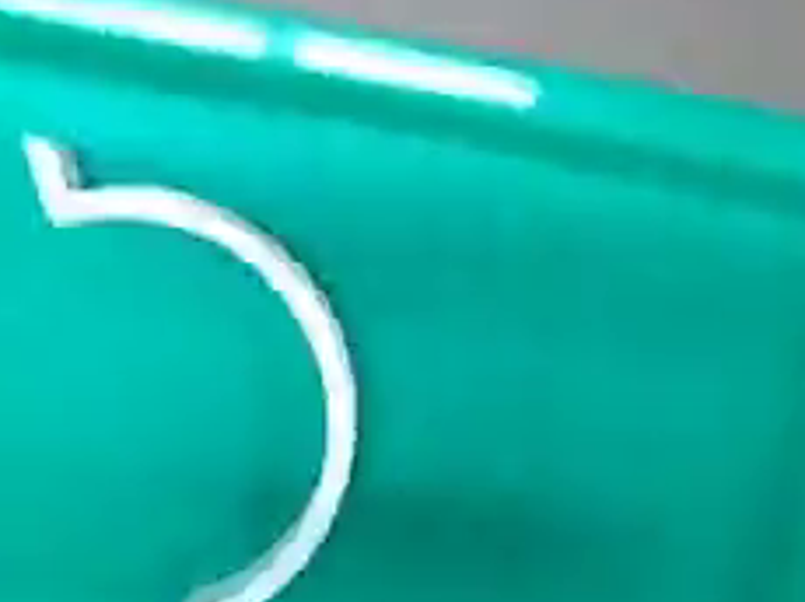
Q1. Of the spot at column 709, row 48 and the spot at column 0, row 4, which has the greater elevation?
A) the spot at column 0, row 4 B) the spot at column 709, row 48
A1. A

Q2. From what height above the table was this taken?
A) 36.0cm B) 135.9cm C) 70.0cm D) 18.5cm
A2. A

